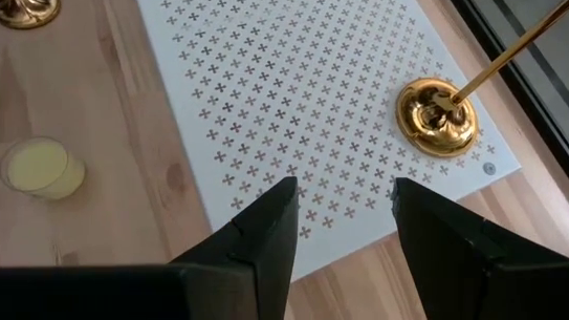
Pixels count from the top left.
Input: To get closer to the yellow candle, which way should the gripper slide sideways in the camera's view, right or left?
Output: Left.
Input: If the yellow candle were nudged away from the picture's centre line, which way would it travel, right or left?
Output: Left.
